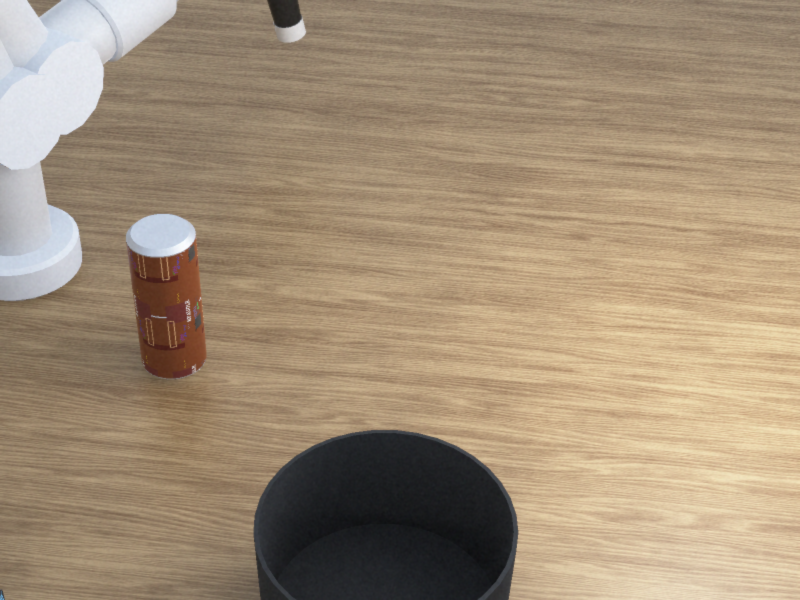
distance from pixel <443, 144> to the can seen at <167, 295>? In m, please.
About 0.43 m apart.
Find the real distance, not the image one, between pixel <141, 342> and pixel <502, 264>. In m, please.
They're about 0.34 m apart.
Please report the distance between the lens and the can seen at <167, 295>. In m, please.
Estimated at 1.06 m.
Is it the case that pixel <51, 172> is closer to the camera than pixel <141, 342>? Answer yes or no.
No
What's the depth to pixel <465, 457>? In m, please.
It's roughly 0.94 m from the lens.
